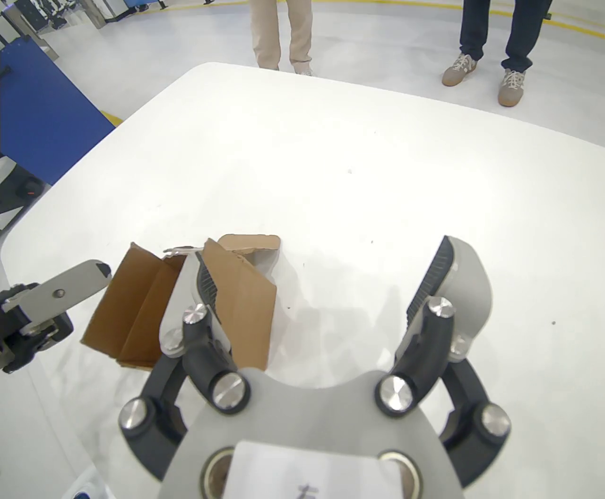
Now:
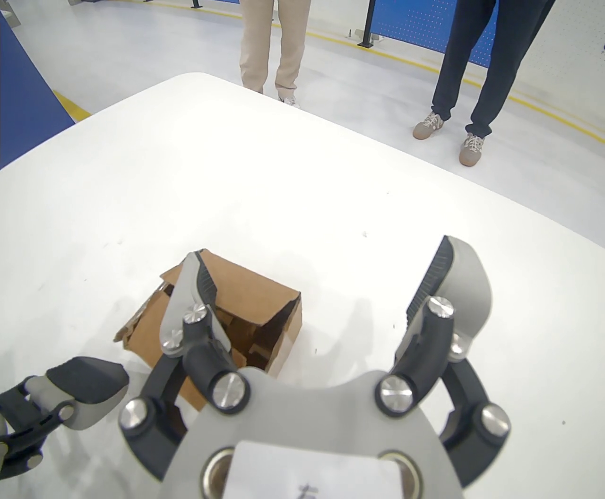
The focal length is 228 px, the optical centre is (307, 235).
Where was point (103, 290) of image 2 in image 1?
[149, 238]
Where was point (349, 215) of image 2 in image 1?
[335, 156]
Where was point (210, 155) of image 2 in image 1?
[219, 129]
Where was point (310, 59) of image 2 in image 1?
[324, 25]
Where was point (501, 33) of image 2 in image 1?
out of view
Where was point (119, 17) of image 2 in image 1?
[141, 30]
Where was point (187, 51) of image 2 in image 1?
[205, 48]
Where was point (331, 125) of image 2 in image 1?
[323, 82]
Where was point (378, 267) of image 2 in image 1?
[359, 195]
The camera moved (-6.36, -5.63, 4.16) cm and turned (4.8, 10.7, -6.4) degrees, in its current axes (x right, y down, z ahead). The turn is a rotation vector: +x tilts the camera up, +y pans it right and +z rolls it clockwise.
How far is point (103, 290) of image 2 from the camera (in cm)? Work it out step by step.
Match in image 1: (149, 238)
Lens distortion: too large to triangulate
Estimated depth ≈ 21.3 cm
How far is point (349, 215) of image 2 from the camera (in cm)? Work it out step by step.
Match in image 1: (335, 156)
Lens distortion: small
Without the rotation = (335, 156) rotated by (-4.8, -10.7, 6.4) degrees = (299, 179)
Shift in x = 299 − 349 = -50 px
Pixels from centre = 299 − 307 = -8 px
Depth = (focal length × move right − pixels from centre × move ahead) / shift = (228 × (-6.36) − (-8) × 4.16) / (-50) = (-1450.08 − (-33.28)) / (-50) = -1416.8 / (-50) = 28.3 cm
